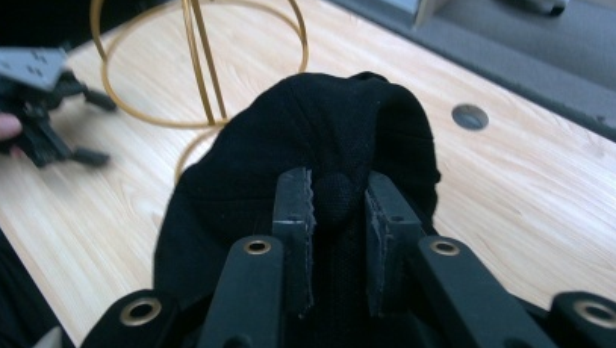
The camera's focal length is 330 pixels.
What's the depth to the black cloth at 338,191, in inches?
4.2
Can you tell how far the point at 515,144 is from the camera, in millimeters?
430
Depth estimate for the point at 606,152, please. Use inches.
16.7
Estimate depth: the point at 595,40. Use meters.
1.465
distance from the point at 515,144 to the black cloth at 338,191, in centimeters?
41.8
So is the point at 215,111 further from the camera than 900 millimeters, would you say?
no
